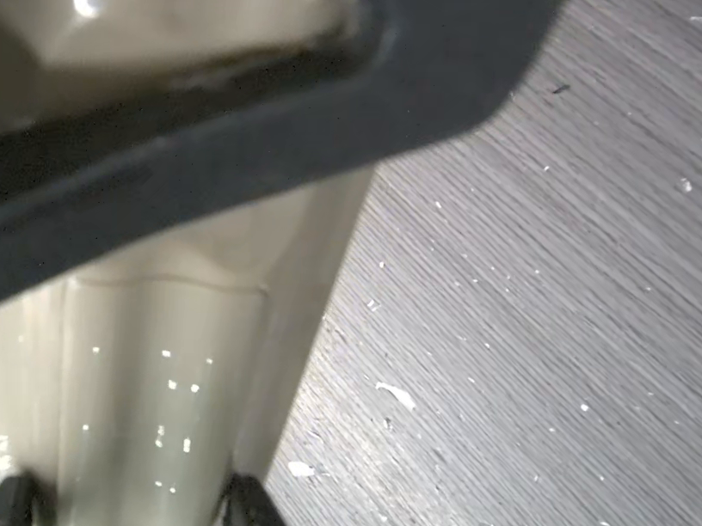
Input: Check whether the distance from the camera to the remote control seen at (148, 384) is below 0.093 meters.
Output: Yes
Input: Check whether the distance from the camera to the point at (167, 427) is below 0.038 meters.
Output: No
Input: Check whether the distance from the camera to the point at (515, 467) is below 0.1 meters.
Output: No
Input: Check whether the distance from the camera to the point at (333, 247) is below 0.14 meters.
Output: Yes
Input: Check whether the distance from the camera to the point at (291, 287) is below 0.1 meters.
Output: Yes
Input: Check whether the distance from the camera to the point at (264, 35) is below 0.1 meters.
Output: Yes
